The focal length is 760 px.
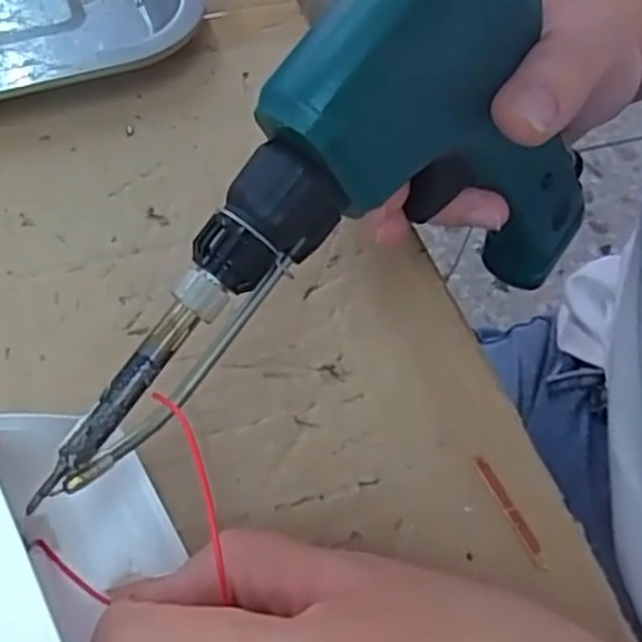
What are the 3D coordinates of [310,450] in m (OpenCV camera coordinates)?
(-0.004, 0.036, 0.231)

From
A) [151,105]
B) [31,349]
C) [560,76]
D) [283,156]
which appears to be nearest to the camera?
[283,156]

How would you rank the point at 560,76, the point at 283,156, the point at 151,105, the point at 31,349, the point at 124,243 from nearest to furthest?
1. the point at 283,156
2. the point at 560,76
3. the point at 31,349
4. the point at 124,243
5. the point at 151,105

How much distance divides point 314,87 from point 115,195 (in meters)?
0.120

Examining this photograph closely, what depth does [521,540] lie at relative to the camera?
22.5 centimetres

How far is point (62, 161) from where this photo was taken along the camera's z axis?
0.273m

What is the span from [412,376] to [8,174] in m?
0.160

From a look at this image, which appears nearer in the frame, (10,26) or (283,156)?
(283,156)

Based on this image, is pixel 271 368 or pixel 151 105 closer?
pixel 271 368

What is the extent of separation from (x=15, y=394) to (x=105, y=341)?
0.031 meters

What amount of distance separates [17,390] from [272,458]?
0.080 metres

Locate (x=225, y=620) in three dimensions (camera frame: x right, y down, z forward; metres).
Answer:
(-0.018, 0.053, 0.147)

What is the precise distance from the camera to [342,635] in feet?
0.463

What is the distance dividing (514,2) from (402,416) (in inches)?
4.83

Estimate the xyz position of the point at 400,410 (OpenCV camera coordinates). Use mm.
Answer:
(23, 25, 240)

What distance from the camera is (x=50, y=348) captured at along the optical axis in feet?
0.771

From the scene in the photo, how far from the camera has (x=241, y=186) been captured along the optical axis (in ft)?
0.593

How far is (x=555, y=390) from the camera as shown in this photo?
376 millimetres

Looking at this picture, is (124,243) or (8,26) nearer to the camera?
(124,243)

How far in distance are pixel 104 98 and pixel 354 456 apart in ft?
0.558

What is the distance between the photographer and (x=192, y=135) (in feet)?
0.942

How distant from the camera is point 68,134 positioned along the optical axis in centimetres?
27.9

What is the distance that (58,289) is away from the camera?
245 mm
